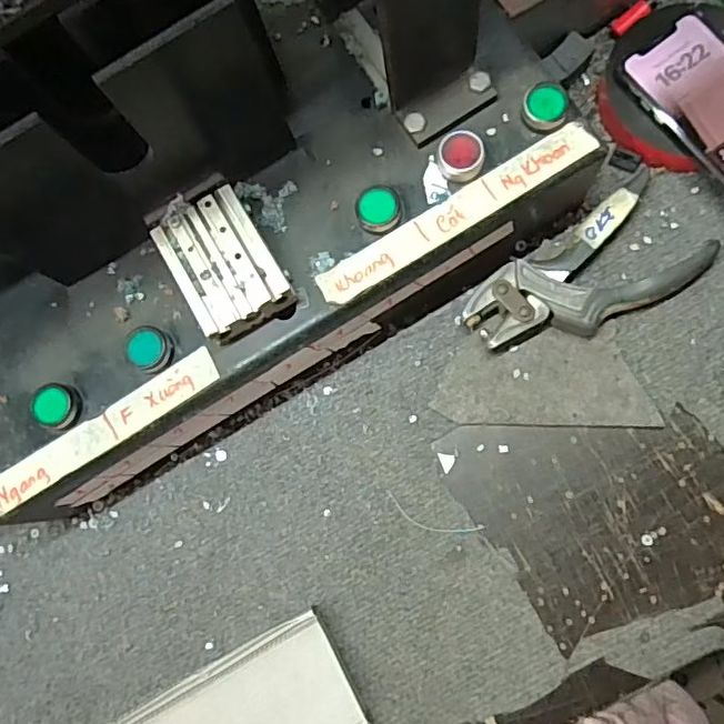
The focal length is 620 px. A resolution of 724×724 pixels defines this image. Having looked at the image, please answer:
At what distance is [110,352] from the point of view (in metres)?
0.404

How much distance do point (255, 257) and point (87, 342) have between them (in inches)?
5.11

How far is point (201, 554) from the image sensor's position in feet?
1.485

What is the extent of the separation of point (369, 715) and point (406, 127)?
15.18 inches

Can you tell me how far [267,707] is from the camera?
1.330 ft

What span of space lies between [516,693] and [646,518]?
145 millimetres

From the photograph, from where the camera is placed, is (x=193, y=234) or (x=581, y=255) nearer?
(x=193, y=234)

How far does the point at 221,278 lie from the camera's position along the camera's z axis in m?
0.375

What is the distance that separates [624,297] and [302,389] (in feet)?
0.777

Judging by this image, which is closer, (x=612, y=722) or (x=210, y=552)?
(x=612, y=722)

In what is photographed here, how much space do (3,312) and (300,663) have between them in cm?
30.7

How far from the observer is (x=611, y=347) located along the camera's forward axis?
0.438 m

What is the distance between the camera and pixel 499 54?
1.311ft

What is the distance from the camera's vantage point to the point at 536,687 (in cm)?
41.0

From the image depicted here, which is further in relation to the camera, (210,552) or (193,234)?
(210,552)

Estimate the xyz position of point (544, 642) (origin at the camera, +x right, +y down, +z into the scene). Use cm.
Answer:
(12.2, 18.7, 41.4)

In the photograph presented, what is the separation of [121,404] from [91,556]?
0.142 meters

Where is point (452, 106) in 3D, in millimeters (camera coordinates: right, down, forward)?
(57, -162, 392)

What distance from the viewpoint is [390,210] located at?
1.256 feet

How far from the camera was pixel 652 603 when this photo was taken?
16.22 inches

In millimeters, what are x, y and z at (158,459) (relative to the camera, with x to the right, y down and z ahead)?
(-149, 71, 453)
